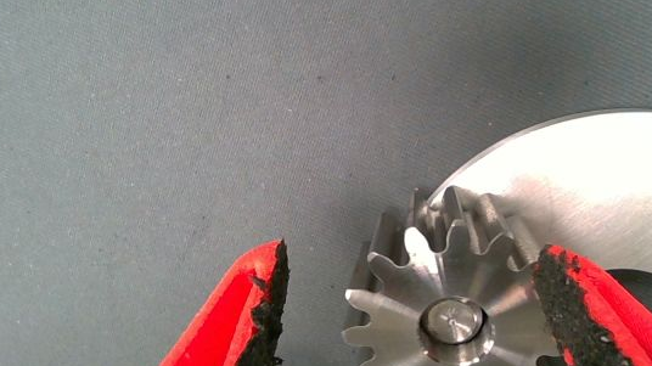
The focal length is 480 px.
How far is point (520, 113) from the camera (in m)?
0.11
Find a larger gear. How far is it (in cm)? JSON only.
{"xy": [449, 337], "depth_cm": 10.1}
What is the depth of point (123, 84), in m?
0.12
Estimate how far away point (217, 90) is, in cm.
12.3
